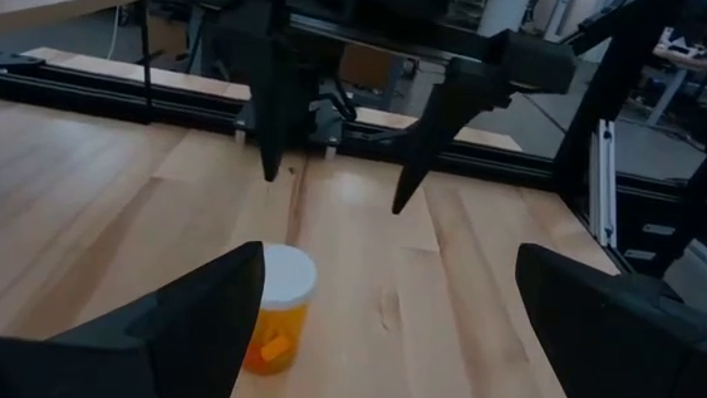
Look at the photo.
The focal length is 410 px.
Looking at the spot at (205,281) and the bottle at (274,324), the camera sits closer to the spot at (205,281).
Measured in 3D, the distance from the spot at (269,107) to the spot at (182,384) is 0.153 m.
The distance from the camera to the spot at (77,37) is 2.464 m.
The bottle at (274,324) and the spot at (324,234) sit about 0.154 m from each other.
